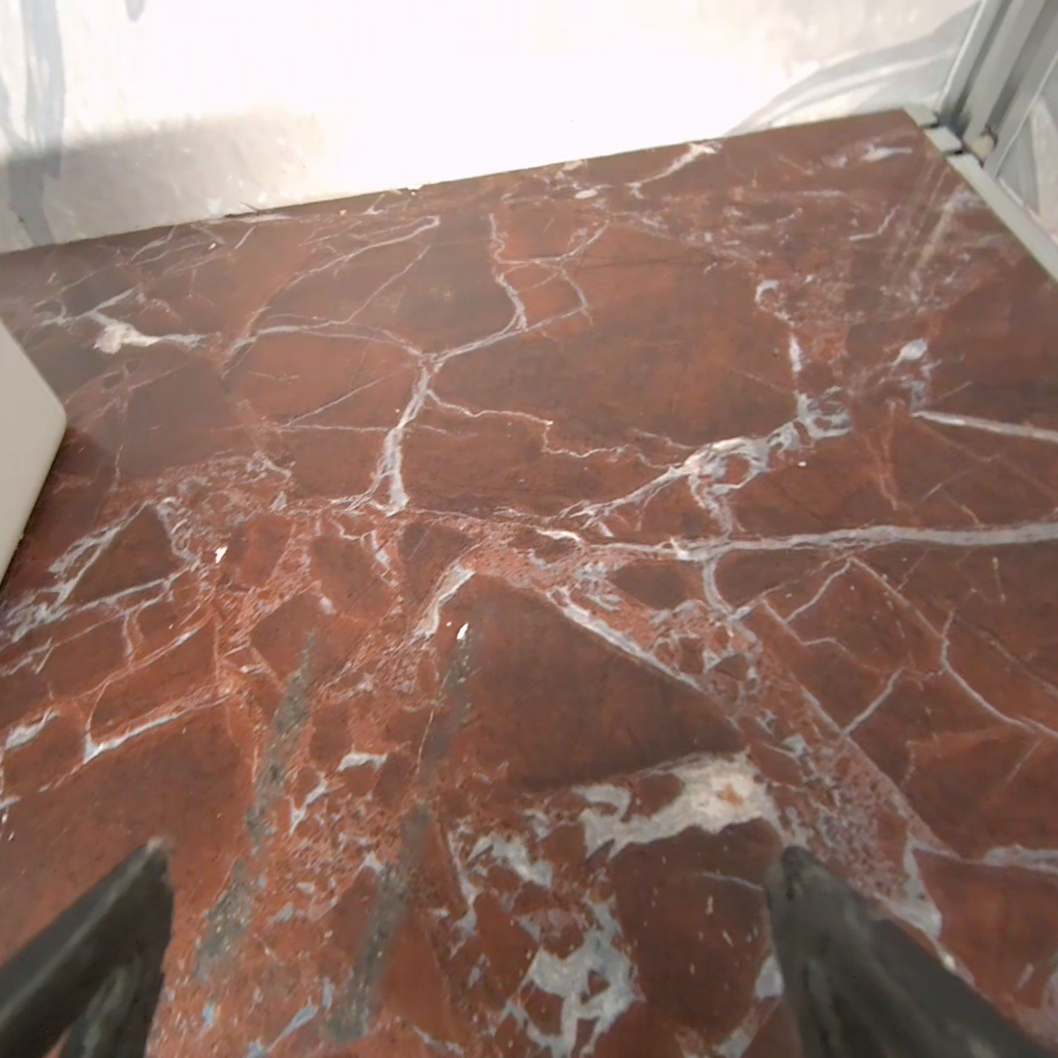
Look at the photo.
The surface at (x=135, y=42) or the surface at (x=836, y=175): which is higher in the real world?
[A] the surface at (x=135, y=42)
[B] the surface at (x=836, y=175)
A
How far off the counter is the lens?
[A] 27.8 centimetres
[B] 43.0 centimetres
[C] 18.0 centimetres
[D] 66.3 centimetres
C
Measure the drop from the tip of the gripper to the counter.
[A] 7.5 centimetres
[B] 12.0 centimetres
A
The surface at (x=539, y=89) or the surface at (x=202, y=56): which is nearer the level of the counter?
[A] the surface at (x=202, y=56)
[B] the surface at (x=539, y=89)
B
